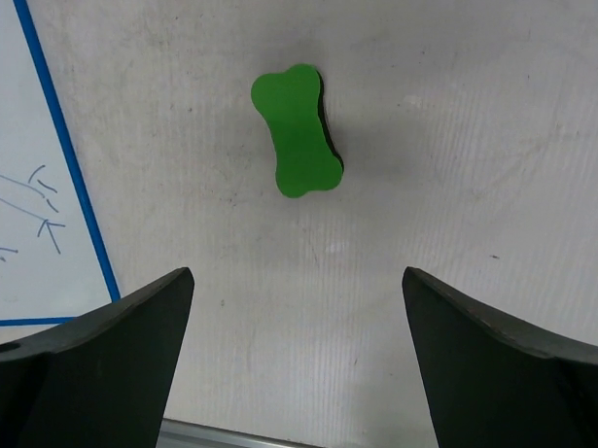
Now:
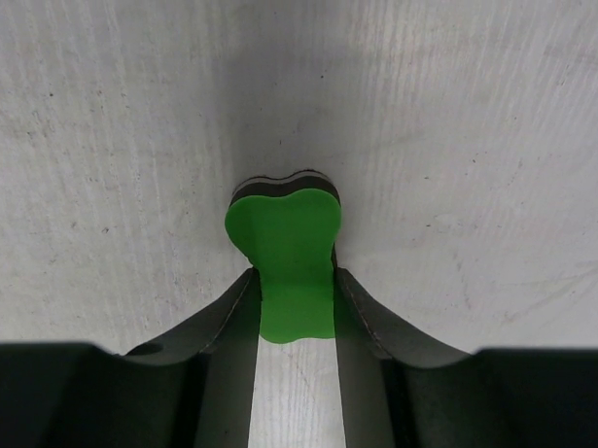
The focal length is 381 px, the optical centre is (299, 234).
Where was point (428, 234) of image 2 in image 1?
[399, 112]
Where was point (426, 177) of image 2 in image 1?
[392, 65]
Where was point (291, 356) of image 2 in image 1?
[304, 230]
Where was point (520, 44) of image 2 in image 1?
out of view
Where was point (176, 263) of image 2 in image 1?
[229, 137]
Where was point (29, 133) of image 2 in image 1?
[160, 42]
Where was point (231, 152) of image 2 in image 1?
[270, 50]
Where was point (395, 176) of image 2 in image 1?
[371, 65]
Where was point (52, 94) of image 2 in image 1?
[176, 17]
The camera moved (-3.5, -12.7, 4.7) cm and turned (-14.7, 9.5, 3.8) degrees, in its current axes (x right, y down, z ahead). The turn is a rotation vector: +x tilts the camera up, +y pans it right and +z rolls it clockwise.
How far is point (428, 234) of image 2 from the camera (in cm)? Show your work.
Match in image 1: (399, 112)
Lens distortion: small
Corrected for the turn = (399, 112) rotated by (14.7, -9.5, -3.8) degrees = (329, -8)
Disparity in y = -8 - 234 = -242 px
Pixels from centre = -8 - 234 = -242 px
Depth = (focal length * move down - pixels from centre * move ahead) / disparity = (381 * (-12.7) - (-242) * 4.7) / (-242) = (-4838.7 - (-1137.4)) / (-242) = -3701.3 / (-242) = 15.3 cm
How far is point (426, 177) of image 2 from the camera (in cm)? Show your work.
Match in image 1: (392, 65)
Lens distortion: small
Corrected for the turn = (392, 65) rotated by (14.7, -9.5, -3.8) degrees = (320, -68)
Disparity in y = -68 - 177 = -245 px
Pixels from centre = -68 - 234 = -302 px
Depth = (focal length * move down - pixels from centre * move ahead) / disparity = (381 * (-12.7) - (-302) * 4.7) / (-245) = (-4838.7 - (-1419.4)) / (-245) = -3419.3 / (-245) = 14.0 cm
